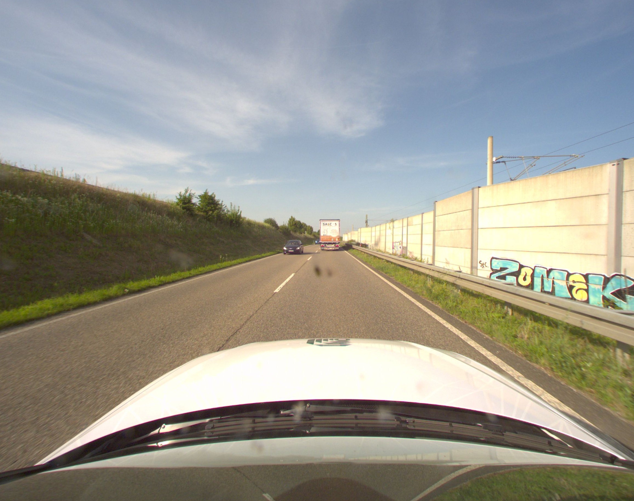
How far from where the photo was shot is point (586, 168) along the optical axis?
887cm

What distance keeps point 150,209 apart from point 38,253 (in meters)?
11.8

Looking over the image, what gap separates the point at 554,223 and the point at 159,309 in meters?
13.3

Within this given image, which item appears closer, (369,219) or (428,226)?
(428,226)

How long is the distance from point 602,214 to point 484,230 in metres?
4.27

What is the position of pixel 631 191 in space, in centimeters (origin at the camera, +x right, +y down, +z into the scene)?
(967, -179, 779)

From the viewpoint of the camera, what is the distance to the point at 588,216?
351 inches

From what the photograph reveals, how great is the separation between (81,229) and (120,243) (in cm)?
167

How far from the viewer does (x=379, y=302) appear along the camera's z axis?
6.32 meters

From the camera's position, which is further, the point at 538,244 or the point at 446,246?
the point at 446,246

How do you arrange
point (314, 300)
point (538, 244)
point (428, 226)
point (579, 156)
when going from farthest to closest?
1. point (428, 226)
2. point (579, 156)
3. point (538, 244)
4. point (314, 300)

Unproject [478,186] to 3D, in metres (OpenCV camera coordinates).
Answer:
(8.03, -3.14, 12.76)

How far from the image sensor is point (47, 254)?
976cm

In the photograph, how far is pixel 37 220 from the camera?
10.9 m

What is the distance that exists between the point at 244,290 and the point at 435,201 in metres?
15.0

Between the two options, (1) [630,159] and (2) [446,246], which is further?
(2) [446,246]

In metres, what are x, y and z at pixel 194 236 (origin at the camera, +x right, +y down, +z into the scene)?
(-9.92, -1.18, 21.78)

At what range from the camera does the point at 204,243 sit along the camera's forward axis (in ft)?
70.8

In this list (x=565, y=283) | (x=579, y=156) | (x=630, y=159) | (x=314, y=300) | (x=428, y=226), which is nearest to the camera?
(x=314, y=300)

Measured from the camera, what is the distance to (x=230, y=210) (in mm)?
35117

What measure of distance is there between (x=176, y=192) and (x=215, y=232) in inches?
198

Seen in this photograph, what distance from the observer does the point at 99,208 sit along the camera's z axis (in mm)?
14804

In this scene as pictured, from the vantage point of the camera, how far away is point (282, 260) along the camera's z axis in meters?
19.2
